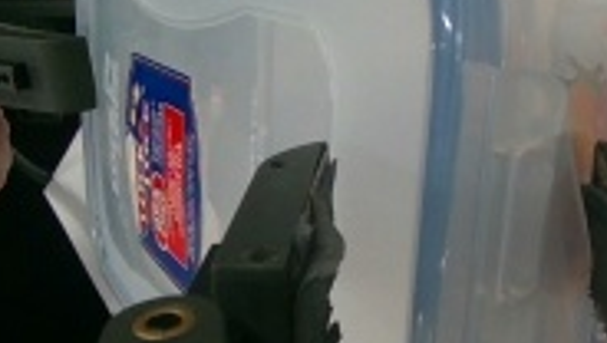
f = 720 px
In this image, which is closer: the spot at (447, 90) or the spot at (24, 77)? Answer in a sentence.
The spot at (447, 90) is closer to the camera.
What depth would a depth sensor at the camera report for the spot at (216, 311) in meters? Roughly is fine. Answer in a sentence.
I'd say 0.07 metres.
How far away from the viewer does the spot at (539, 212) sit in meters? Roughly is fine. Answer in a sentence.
Its depth is about 0.09 metres.
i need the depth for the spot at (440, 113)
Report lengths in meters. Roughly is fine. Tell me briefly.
Roughly 0.08 metres.
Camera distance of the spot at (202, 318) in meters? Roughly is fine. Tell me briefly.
0.07 metres from the camera.
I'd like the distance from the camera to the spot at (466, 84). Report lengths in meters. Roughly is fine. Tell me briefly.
Maybe 0.08 metres.
